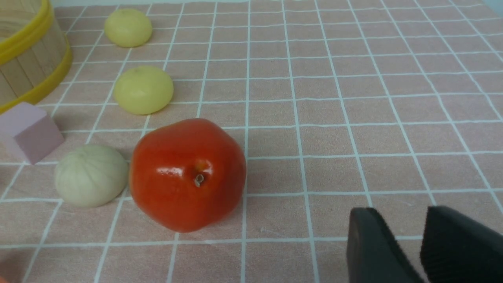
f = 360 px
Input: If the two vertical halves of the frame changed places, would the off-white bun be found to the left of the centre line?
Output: No
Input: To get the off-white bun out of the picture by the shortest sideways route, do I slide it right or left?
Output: Left
